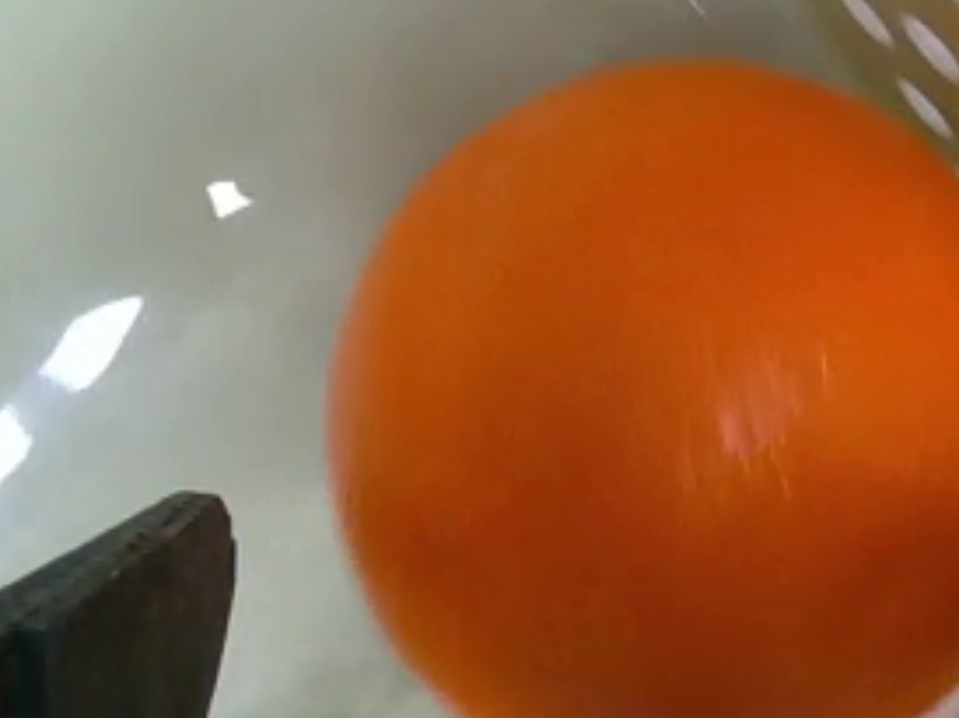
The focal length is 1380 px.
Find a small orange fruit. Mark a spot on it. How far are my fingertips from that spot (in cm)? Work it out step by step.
Where the fingertips would meet: at (639, 525), depth ~ 15.0 cm
Small orange fruit: at (701, 387), depth ~ 12.2 cm
Ahead = object depth - fingertip depth = 12.2 - 15.0 = -2.8 cm
Right of the fingertips ~ 0.6 cm
Down from the fingertips ~ -1.5 cm
Straight-line distance = sqrt(ahead**2 + right**2 + down**2) = sqrt((-2.8)**2 + 0.6**2 + (-1.5)**2) = 3.2 cm
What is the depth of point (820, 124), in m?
0.135
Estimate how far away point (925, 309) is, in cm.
12.6
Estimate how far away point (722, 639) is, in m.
0.124
